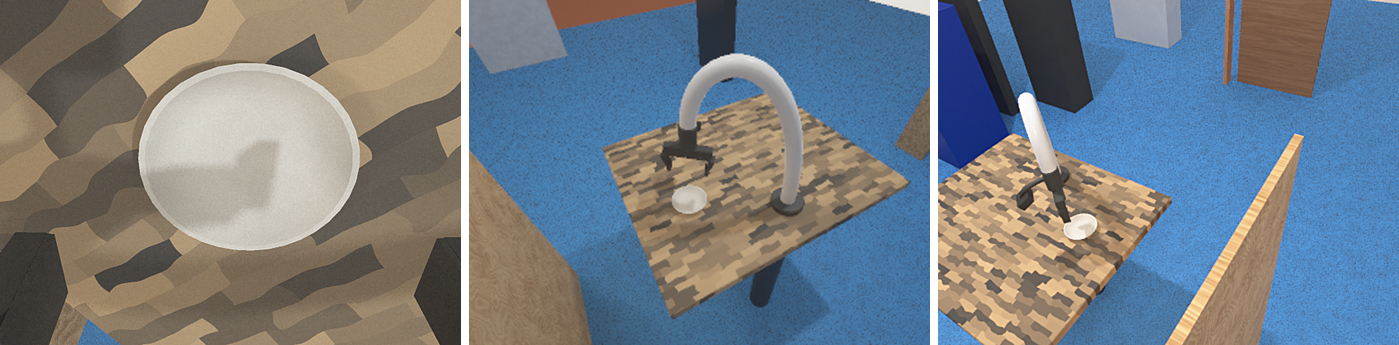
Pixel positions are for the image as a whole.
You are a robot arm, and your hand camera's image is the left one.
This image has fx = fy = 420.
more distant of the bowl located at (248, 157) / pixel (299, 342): pixel (299, 342)
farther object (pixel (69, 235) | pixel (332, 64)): pixel (69, 235)
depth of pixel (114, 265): 253 millimeters
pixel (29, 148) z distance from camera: 209 millimeters
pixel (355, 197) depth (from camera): 219 millimeters
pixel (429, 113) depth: 192 millimeters
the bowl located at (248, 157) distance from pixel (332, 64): 57 millimeters
